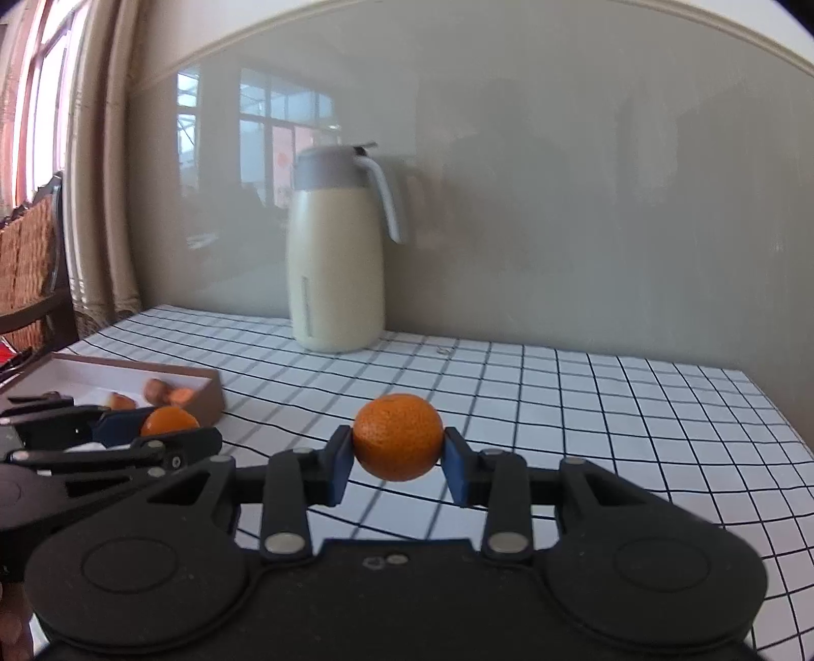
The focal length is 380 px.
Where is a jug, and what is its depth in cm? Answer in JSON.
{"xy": [335, 264], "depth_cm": 46.4}
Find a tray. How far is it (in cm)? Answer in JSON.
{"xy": [203, 389], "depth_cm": 32.9}
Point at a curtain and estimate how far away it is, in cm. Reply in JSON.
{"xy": [96, 178], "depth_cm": 60.1}
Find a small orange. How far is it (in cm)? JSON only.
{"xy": [169, 420], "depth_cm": 16.5}
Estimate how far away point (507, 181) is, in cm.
46.8
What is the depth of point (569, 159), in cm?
42.8
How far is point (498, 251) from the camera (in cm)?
50.7
